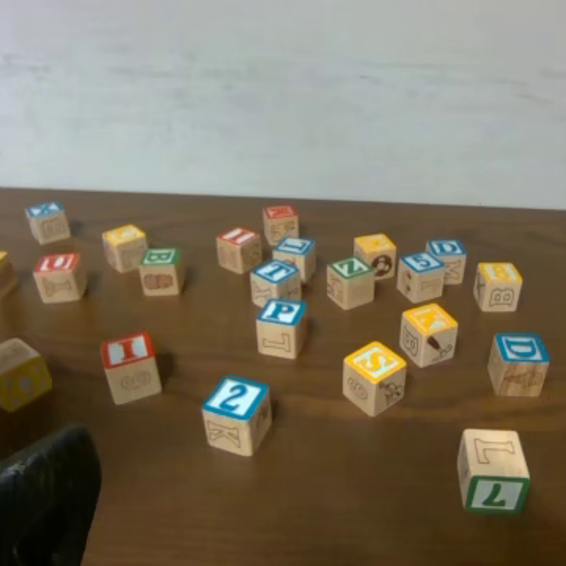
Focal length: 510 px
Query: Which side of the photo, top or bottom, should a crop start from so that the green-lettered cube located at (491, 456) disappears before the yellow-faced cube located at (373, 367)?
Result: bottom
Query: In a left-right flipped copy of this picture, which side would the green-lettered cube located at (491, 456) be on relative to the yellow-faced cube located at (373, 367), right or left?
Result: left
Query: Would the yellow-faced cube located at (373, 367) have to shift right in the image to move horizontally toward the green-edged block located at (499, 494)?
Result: yes
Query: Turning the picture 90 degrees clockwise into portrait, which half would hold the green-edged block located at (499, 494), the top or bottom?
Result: bottom
